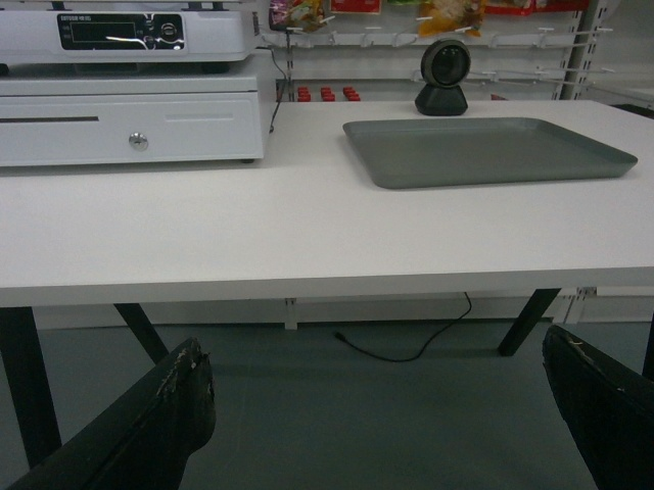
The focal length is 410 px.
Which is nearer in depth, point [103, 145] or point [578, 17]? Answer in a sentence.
Of point [103, 145] and point [578, 17], the camera is closer to point [103, 145].
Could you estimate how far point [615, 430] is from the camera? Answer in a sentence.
The depth of point [615, 430] is 7.8 cm.
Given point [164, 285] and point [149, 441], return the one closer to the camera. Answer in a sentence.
Between point [164, 285] and point [149, 441], the lens is nearest to point [149, 441].
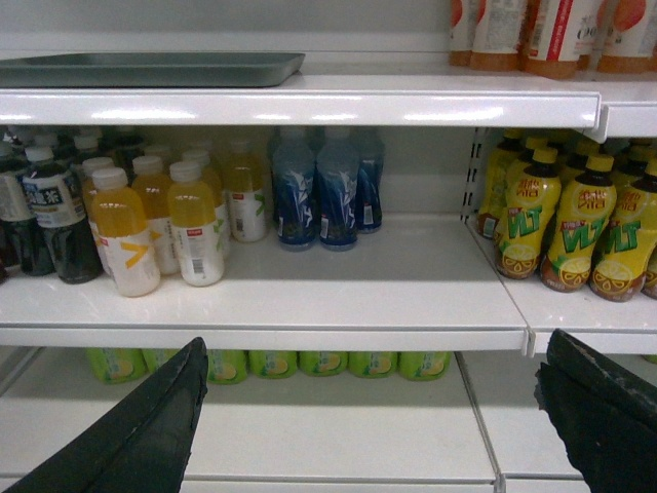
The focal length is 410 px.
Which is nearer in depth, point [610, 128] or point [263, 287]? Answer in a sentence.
Of point [610, 128] and point [263, 287], the camera is closer to point [610, 128].
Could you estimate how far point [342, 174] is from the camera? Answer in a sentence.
The depth of point [342, 174] is 67.8 cm.
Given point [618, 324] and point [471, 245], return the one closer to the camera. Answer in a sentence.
Between point [618, 324] and point [471, 245], the lens is nearest to point [618, 324].
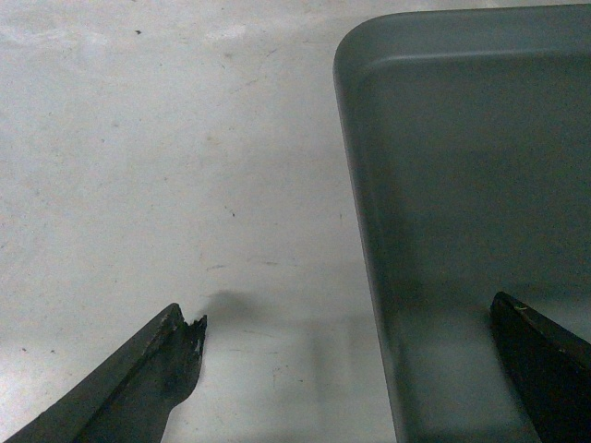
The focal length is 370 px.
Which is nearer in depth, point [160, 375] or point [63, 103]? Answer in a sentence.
Of point [160, 375] and point [63, 103], the camera is closer to point [160, 375].
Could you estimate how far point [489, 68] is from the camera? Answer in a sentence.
The depth of point [489, 68] is 15.4 cm.
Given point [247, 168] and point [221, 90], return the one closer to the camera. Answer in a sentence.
Between point [247, 168] and point [221, 90], the lens is nearest to point [247, 168].
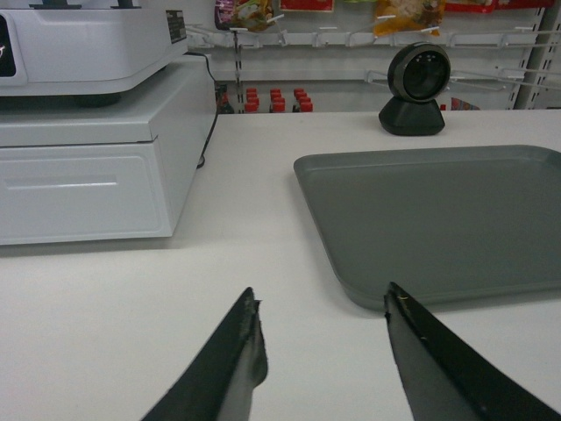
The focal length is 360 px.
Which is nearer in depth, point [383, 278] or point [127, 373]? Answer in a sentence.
Of point [383, 278] and point [127, 373], the camera is closer to point [127, 373].
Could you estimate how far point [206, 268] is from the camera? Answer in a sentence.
The depth of point [206, 268] is 28.6 cm.
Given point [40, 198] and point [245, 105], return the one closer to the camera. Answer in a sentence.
Between point [40, 198] and point [245, 105], the lens is nearest to point [40, 198].
